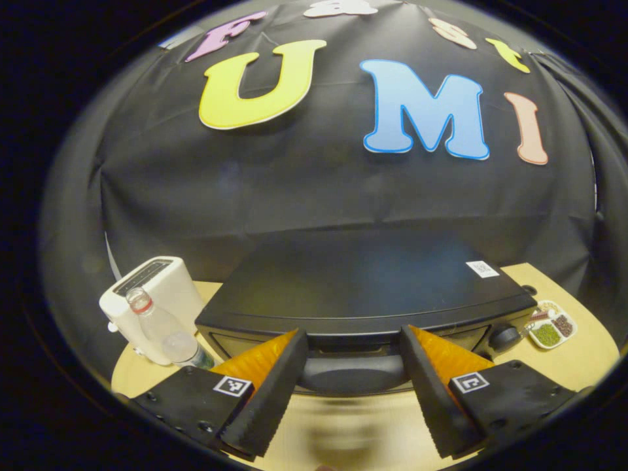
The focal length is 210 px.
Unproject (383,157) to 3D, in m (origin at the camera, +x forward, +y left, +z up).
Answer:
(0.419, -0.147, 0.198)

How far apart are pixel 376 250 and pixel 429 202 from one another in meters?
0.28

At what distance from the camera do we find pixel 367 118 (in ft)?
1.28

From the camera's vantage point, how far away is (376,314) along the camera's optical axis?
0.15m

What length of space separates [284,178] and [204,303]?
385 millimetres

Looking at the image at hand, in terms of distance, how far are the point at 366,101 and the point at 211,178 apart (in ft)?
1.38

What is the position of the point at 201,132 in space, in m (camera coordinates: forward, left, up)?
(0.421, 0.304, 0.296)

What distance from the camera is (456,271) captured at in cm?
19.3

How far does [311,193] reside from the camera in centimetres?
46.3

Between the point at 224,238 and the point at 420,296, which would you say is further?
the point at 224,238

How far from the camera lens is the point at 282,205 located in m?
0.48

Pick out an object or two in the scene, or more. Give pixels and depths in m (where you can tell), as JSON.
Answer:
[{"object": "desk", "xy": [584, 356]}, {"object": "electric oven", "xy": [364, 294], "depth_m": 0.182}, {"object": "white divided dish", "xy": [550, 325]}, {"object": "clear plastic bottle", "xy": [167, 330]}, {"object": "small white sticker", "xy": [482, 268], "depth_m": 0.190}, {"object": "round knob", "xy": [505, 337], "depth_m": 0.115}]

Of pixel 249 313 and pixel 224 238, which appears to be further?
pixel 224 238

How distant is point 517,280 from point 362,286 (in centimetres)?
56.6

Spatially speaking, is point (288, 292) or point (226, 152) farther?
point (226, 152)

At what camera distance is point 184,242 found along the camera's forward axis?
0.55 m

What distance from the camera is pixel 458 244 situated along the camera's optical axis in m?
0.26

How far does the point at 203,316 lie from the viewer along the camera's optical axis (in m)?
0.17
